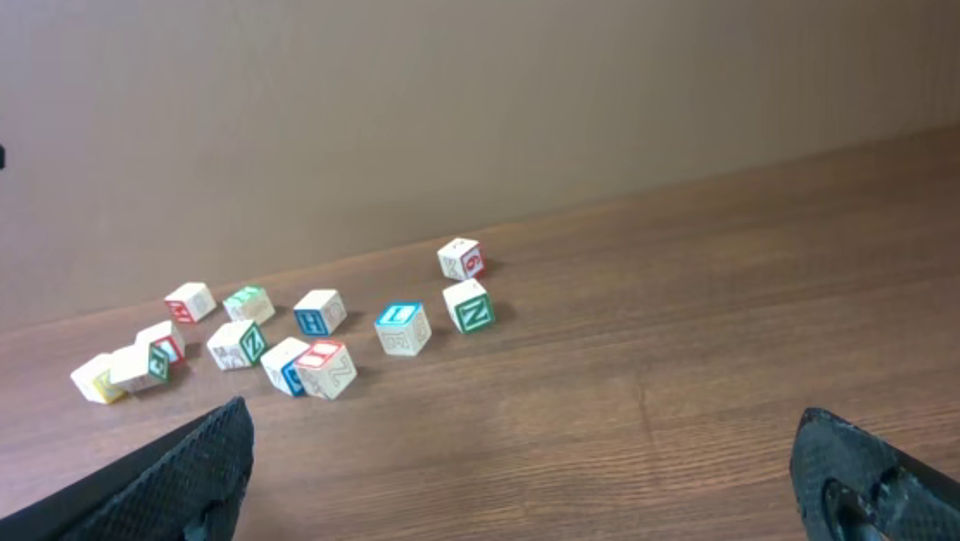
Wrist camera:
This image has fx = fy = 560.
The distance between the lens and the airplane cube @ (318, 310) is 19.2 inches.
The sideways correction needed to align the end effector with the airplane cube @ (318, 310) is 7.1 inches left.
